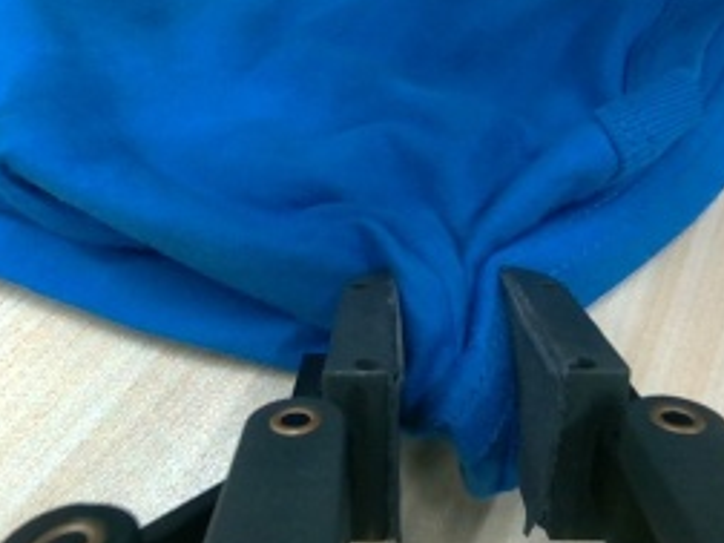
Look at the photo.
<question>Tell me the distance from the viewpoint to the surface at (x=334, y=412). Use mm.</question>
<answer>That's 70 millimeters.</answer>
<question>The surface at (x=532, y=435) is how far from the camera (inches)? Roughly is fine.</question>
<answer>Depth: 3 inches.</answer>
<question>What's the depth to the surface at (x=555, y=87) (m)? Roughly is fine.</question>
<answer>Looks like 0.14 meters.</answer>
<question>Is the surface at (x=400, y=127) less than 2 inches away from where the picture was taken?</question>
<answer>no</answer>
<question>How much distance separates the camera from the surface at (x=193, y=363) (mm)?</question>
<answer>109 millimeters, roughly.</answer>
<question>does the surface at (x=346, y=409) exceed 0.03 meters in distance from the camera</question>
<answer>yes</answer>
